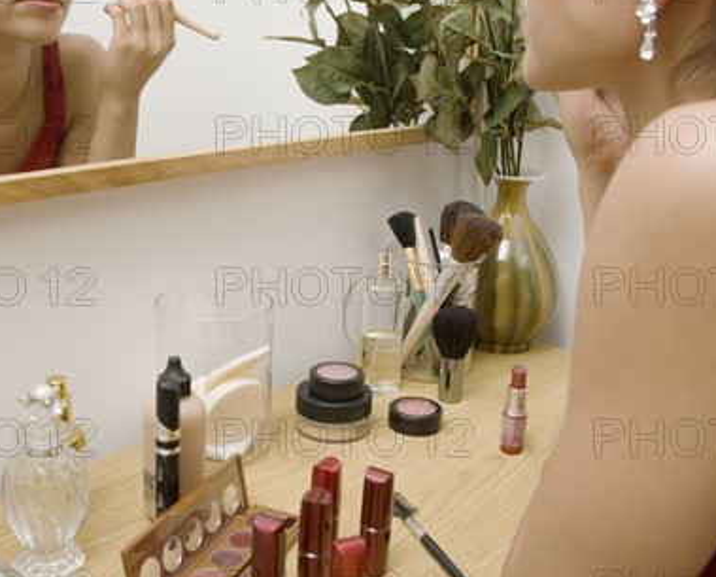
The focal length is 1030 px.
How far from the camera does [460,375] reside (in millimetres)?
1099

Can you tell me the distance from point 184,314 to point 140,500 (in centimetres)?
20

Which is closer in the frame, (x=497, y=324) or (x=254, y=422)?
(x=254, y=422)

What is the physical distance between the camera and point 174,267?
1006 mm

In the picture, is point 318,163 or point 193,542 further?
point 318,163

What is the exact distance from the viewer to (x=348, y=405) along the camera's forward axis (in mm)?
1002

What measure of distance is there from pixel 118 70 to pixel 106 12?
0.16ft

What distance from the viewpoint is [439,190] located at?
51.2 inches

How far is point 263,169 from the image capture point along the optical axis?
1.07 m

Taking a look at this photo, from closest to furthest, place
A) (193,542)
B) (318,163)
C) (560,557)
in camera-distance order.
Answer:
(560,557) < (193,542) < (318,163)

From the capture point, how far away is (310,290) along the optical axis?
1.16 meters

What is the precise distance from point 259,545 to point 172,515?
83 millimetres

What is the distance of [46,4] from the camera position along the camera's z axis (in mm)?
836

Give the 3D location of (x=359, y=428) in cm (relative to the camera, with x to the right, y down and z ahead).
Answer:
(0, 14, 102)

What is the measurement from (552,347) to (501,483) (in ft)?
1.34

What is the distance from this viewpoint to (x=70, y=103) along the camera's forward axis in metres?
0.87

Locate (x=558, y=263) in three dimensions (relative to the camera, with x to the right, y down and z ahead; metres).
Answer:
(0.26, -0.03, 1.35)

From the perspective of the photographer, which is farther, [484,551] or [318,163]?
[318,163]

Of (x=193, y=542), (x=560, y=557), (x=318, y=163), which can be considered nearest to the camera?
(x=560, y=557)

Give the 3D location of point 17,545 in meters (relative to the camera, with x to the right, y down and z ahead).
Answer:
(-0.26, 0.20, 0.82)

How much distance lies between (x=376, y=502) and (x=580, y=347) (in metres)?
0.25

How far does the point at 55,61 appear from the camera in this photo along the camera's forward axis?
2.80 ft

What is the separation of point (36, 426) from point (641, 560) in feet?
1.45
